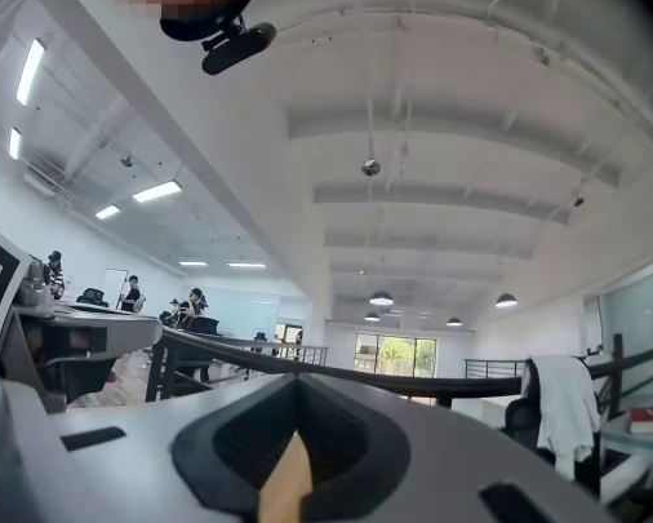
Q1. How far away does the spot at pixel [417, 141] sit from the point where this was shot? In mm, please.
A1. 2374 mm

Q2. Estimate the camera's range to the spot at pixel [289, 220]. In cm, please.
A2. 275.3 cm

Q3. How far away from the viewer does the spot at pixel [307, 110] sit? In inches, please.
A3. 85.6 in

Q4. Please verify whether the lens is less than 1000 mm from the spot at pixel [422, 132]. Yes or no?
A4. no

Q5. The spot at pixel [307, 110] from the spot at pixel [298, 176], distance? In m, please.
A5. 0.985 m

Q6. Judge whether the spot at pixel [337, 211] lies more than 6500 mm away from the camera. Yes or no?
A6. no

